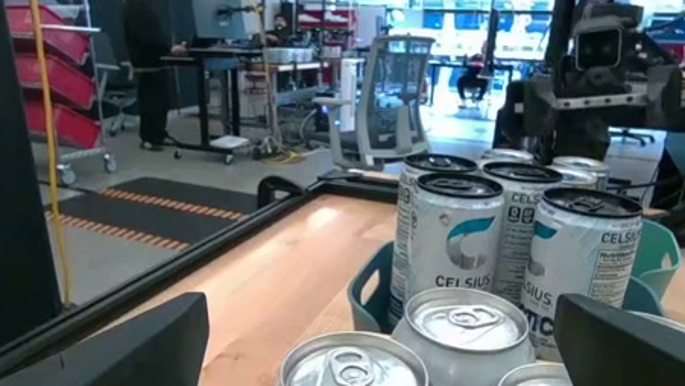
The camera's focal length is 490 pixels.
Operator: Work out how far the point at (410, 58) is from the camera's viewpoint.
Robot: approx. 255.4 cm
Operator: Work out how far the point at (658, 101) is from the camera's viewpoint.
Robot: approx. 47.7 cm
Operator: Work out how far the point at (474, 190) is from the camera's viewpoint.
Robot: approx. 30.1 cm
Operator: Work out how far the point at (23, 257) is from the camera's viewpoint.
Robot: approx. 136.1 cm
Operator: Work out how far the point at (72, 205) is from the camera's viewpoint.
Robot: approx. 306.5 cm
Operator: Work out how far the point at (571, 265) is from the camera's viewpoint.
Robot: approx. 27.1 cm
